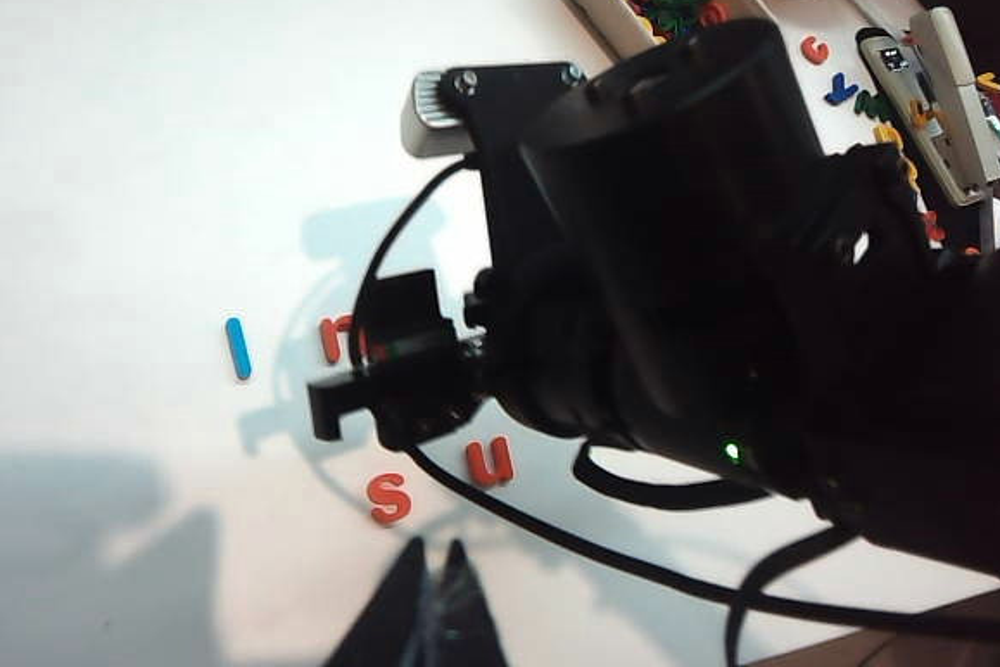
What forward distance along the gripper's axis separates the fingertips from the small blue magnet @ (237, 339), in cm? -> 26.0 cm more.
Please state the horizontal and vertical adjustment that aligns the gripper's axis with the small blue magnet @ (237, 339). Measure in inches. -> Aligning the claw with the small blue magnet @ (237, 339) in the tool frame takes 5.2 in to the left and 5.9 in down.
